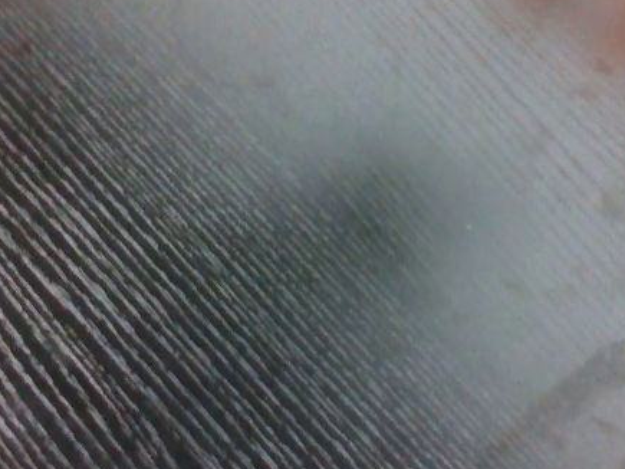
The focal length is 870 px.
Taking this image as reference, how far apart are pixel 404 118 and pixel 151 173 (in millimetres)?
101

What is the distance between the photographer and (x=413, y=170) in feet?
1.122

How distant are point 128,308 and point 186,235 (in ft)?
0.111

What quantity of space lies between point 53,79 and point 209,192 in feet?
0.236

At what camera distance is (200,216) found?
1.067ft

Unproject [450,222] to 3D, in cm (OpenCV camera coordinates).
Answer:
(5.4, -0.5, 33.6)

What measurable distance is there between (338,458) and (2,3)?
0.699 feet

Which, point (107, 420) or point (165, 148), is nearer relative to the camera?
point (107, 420)

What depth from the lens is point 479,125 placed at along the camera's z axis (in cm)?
35.3

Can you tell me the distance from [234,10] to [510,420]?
19.3cm

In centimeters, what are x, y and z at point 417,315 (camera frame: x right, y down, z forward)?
(3.9, 3.0, 32.2)

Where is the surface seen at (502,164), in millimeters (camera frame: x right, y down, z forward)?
(76, -28, 348)

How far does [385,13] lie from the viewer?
1.198 feet

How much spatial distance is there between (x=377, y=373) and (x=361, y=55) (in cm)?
13.1

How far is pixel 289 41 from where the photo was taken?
0.355m

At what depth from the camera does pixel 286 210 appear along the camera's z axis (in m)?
0.330

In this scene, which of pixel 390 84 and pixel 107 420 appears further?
pixel 390 84

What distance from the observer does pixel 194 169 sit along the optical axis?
1.087ft

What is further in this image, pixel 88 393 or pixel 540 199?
pixel 540 199

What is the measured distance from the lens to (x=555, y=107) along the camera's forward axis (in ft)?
1.180

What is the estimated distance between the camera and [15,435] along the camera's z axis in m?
0.292
